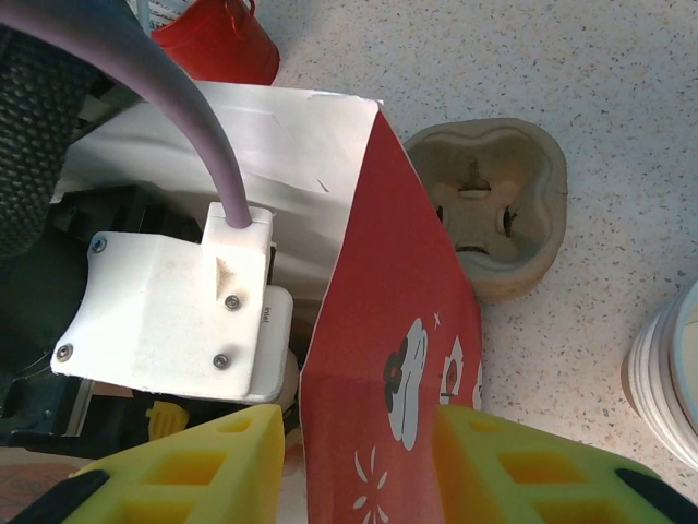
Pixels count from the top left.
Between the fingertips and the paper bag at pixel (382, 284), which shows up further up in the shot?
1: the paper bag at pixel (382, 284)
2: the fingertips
1

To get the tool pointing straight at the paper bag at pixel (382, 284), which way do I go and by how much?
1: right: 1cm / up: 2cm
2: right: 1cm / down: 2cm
1

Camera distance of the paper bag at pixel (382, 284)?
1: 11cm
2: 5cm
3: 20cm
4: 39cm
1

